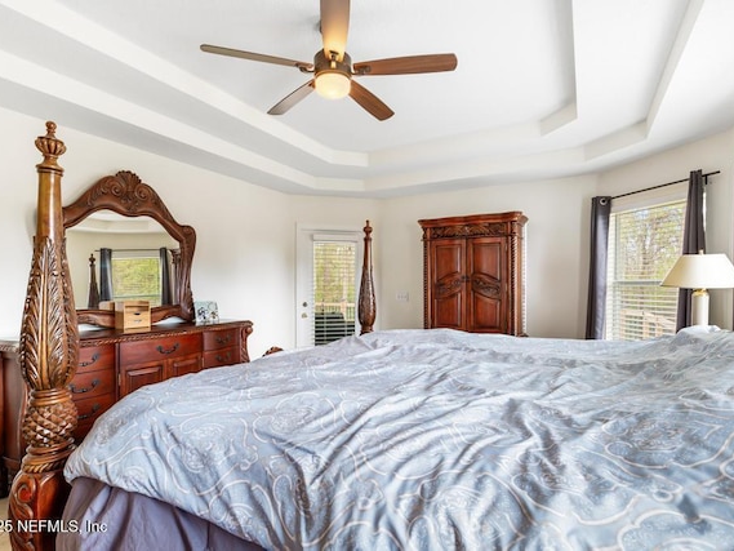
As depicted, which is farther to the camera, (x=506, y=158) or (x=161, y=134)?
(x=506, y=158)

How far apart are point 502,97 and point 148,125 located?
2660 millimetres

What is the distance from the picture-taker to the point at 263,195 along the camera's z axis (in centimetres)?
451

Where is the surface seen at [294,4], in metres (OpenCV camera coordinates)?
(-0.37, -1.40, 2.02)

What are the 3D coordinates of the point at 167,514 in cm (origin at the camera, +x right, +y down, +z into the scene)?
(-48, 58, 96)

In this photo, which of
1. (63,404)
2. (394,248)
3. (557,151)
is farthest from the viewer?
(394,248)

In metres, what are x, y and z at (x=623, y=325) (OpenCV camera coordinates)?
(2.55, 0.50, 3.81)

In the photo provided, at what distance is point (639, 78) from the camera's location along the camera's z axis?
2.47 m

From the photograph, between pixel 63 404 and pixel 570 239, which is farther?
pixel 570 239

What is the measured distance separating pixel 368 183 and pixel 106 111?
109 inches

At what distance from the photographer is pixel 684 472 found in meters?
0.70

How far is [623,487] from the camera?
2.25 feet

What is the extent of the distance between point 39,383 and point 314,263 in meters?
3.78

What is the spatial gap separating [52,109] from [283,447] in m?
2.83

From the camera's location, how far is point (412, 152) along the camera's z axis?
4.08 m

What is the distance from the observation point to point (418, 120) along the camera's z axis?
136 inches

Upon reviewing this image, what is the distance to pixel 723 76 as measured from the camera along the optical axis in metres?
2.18

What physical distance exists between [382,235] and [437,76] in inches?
106

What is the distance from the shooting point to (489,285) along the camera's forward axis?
13.5 feet

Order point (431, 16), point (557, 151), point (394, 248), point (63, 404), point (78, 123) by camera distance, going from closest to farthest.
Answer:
1. point (63, 404)
2. point (431, 16)
3. point (78, 123)
4. point (557, 151)
5. point (394, 248)

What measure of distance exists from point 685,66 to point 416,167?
2.51 meters

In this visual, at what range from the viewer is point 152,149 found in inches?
130
